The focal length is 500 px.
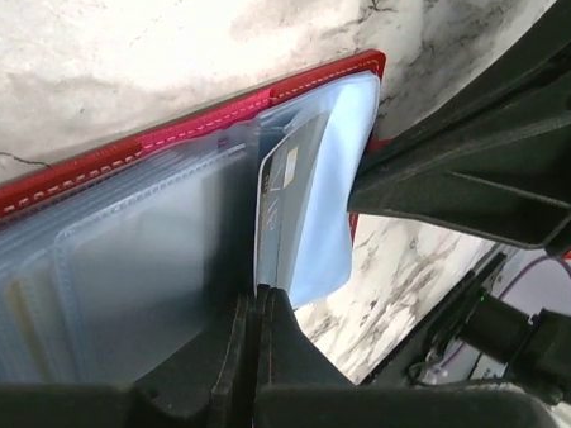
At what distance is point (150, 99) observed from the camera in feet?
0.368

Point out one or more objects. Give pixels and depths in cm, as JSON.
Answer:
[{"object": "credit card", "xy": [277, 180], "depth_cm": 14.4}]

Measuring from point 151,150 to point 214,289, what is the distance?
1.76 inches

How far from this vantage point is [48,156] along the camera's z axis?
99 millimetres

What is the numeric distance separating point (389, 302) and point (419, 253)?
3.9cm

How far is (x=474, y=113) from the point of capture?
0.565ft

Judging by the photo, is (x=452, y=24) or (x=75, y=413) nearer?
(x=75, y=413)

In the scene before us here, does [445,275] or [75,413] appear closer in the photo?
[75,413]

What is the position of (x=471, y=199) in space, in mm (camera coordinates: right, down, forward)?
(71, -5, 189)

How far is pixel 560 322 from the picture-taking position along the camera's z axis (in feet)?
1.609

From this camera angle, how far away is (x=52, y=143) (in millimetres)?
99

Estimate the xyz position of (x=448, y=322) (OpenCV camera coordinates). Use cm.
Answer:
(16.8, 11.1, 50.5)

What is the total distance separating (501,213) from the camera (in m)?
0.195

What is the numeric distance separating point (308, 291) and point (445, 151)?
7.5 cm

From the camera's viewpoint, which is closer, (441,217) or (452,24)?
(441,217)

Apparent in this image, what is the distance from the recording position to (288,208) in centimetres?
15.7

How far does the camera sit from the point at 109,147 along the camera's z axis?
0.108 meters

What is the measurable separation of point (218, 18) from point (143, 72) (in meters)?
0.023
